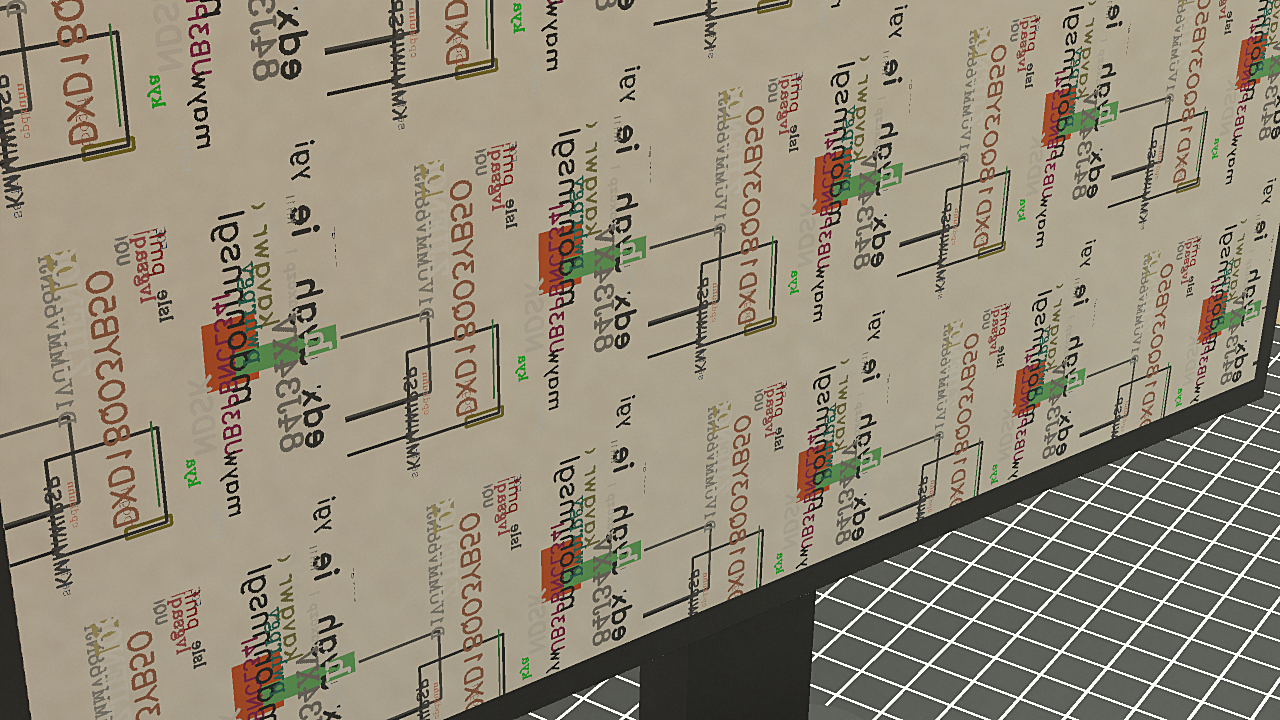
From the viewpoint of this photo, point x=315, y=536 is 53.7cm away.
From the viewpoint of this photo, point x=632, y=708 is 84.6cm away.
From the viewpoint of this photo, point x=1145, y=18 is 67.1cm away.
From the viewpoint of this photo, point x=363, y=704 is 56.9cm away.
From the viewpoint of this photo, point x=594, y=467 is 59.1cm away.
